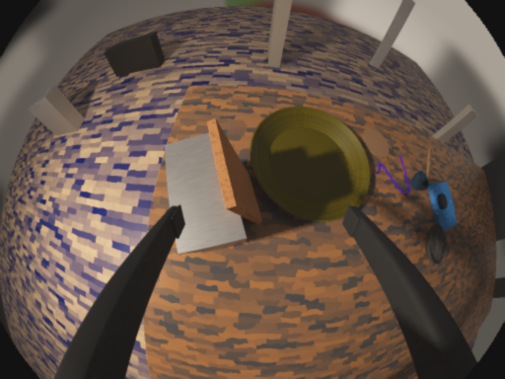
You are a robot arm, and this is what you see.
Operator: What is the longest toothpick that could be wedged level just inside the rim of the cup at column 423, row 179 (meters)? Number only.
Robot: 0.046
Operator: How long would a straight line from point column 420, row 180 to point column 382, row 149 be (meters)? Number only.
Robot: 0.151
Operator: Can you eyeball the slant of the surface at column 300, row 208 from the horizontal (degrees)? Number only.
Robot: 40
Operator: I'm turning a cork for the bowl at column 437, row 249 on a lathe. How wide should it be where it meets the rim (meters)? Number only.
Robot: 0.103
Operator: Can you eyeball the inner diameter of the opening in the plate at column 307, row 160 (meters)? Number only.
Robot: 0.240
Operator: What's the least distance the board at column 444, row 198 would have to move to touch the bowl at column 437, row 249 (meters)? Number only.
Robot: 0.017
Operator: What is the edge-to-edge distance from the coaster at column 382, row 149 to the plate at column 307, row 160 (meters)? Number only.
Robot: 0.055
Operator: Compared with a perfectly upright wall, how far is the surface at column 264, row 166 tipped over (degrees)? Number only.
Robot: 52
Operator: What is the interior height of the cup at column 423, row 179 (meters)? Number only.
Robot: 0.037
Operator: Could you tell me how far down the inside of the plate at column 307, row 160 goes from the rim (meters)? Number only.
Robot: 0.029
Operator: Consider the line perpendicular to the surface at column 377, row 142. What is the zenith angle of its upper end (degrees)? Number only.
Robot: 0
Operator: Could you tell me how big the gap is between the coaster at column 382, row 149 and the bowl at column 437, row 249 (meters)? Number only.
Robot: 0.221
